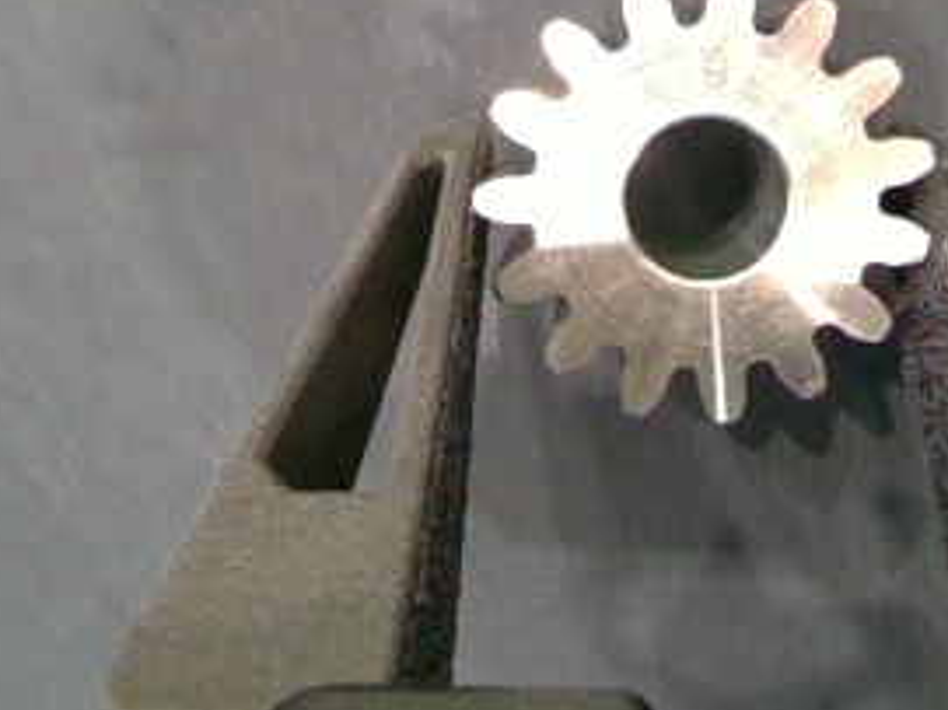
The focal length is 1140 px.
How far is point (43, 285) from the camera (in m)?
0.146
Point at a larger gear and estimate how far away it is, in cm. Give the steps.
Location: (746, 134)
Endpoints: (528, 248), (875, 138)
Span in pixels = sqrt((875 - 528)^2 + (248 - 138)^2) = 364 px
Real span ≈ 3.4 cm
Depth = focal length * real span / span in pixels = 1140 * 3.4 / 364 = 10.6 cm
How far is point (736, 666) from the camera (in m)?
0.147
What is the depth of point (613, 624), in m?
0.147
